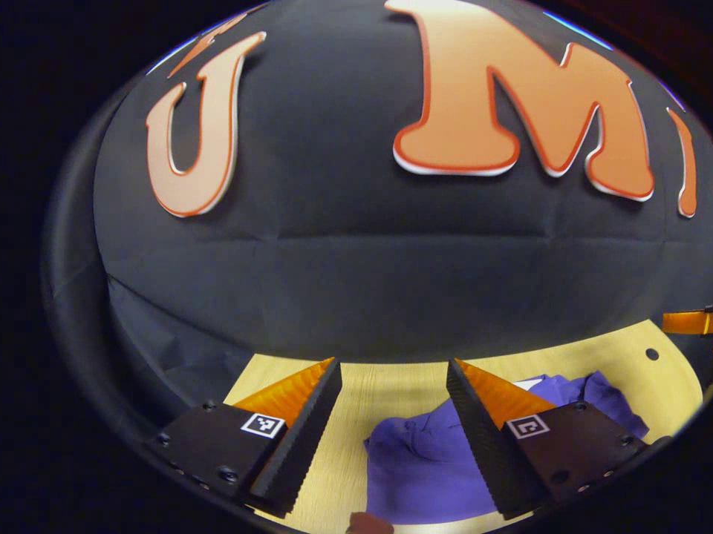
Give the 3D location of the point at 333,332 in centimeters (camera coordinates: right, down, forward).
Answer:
(-4.1, 12.3, 38.2)

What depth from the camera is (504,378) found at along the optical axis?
341mm

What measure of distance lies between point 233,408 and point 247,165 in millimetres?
267

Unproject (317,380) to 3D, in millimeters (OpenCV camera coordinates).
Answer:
(-24, 70, 116)

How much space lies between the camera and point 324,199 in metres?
0.244

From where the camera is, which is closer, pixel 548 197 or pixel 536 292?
pixel 548 197

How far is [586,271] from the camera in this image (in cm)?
22.1

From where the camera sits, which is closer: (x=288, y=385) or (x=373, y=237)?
(x=288, y=385)

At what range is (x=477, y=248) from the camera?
0.238 meters

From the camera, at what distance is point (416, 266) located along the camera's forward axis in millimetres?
269

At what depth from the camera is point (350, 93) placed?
0.172 meters

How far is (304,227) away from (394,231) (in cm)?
10.3

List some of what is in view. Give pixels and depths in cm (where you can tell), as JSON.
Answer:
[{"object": "worktop", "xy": [394, 382], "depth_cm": 39.9}, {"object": "purple garment", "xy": [424, 460]}, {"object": "booth wall", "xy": [394, 282], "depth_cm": 29.1}]

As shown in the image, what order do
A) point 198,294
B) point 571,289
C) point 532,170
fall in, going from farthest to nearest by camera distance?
point 198,294
point 571,289
point 532,170

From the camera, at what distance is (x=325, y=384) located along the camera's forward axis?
0.112 m

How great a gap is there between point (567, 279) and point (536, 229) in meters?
0.121

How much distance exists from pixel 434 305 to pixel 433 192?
0.175 metres

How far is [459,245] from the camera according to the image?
0.788 ft
